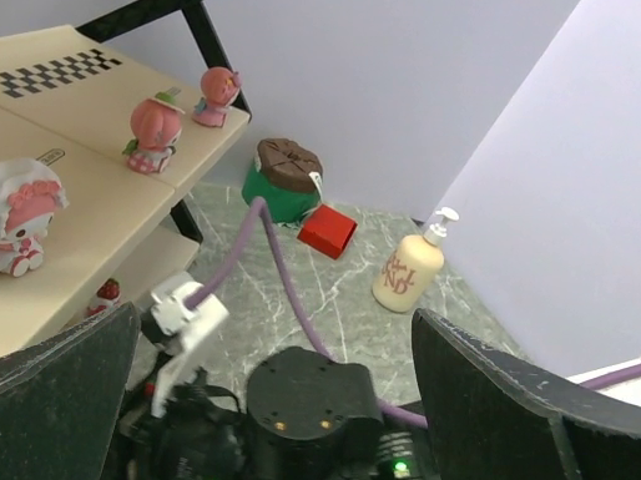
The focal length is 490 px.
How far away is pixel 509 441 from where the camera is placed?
8.1 cm

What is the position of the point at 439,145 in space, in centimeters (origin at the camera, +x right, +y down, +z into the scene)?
(25.4, -20.3, 107.1)

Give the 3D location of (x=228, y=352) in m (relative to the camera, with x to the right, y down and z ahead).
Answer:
(-0.113, 0.139, 0.593)

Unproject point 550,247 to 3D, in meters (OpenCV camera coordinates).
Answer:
(0.436, 0.015, 0.951)

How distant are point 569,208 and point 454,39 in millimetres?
377

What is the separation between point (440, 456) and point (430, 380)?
1.8cm

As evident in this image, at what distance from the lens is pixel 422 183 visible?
44.60 inches

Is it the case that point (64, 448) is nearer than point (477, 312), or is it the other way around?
point (64, 448)

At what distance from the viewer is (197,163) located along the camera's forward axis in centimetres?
43.8

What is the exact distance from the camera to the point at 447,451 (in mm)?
113

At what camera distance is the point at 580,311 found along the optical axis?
2.933ft

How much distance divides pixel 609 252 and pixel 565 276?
8.5 cm

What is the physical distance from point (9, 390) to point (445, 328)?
94 millimetres

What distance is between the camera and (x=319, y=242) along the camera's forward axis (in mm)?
872

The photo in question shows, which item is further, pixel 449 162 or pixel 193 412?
pixel 449 162

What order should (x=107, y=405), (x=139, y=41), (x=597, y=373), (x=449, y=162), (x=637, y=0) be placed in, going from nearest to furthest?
(x=107, y=405)
(x=597, y=373)
(x=139, y=41)
(x=637, y=0)
(x=449, y=162)

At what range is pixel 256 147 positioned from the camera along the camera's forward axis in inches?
35.59

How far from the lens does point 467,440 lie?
10.0 cm

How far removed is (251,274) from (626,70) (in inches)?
28.64

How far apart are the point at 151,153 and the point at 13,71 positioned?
0.178 metres

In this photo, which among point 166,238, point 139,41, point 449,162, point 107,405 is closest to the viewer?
point 107,405

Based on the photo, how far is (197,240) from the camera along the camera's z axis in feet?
2.326

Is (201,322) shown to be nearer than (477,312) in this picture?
Yes
